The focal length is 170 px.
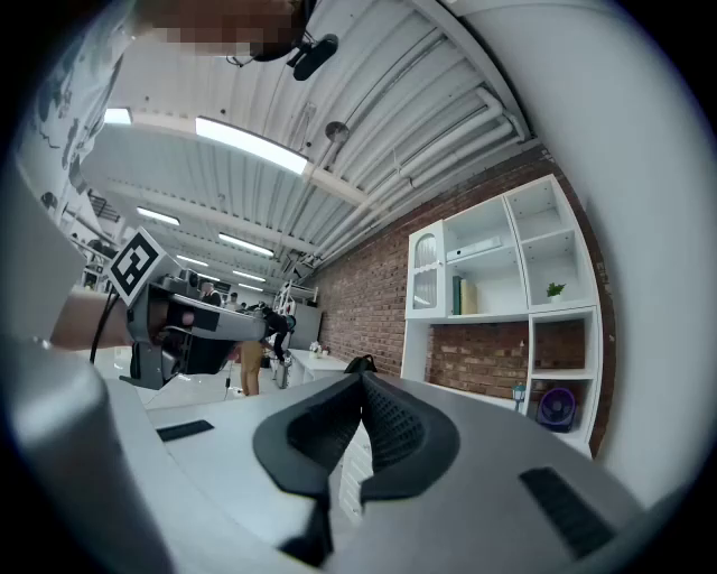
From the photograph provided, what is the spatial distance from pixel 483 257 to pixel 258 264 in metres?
5.290

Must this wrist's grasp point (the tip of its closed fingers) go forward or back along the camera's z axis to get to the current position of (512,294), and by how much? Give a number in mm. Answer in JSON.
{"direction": "forward", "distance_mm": 699}

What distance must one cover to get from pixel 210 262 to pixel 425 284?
6099 mm

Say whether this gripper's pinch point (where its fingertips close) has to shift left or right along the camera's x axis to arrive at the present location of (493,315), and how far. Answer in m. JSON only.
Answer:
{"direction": "right", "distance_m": 0.649}

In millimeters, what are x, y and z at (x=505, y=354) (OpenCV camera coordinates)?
(889, 407, 797)

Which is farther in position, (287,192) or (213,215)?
(213,215)

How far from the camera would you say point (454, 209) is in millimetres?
1430

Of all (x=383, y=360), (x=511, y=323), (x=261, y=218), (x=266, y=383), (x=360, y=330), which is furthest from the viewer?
(x=261, y=218)

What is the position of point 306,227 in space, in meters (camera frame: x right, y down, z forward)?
(-1.074, -1.233, 3.238)

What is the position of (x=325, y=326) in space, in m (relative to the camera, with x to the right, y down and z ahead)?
(-0.626, 0.722, 3.044)

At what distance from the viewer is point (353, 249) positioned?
297.4cm

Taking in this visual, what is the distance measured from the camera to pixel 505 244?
69.4 centimetres

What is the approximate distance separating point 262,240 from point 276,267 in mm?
1088

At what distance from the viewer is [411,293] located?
116.2 cm

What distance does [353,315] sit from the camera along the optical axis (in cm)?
237.7

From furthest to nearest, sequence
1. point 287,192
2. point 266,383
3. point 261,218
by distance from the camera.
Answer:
point 261,218 → point 266,383 → point 287,192

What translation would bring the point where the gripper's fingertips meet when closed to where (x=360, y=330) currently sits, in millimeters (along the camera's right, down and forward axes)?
(18, 496, 2039)

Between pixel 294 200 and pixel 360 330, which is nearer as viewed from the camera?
pixel 360 330

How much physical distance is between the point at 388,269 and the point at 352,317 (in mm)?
867

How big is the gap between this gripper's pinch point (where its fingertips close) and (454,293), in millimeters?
1048

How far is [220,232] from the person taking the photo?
289.4 cm

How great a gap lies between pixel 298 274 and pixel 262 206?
1.939 meters

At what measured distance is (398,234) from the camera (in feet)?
6.664

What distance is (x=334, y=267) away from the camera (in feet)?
11.416

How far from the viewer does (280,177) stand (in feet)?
6.797

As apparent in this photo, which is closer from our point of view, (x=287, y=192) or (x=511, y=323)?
(x=511, y=323)

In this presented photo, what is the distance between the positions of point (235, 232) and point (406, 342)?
439.1cm
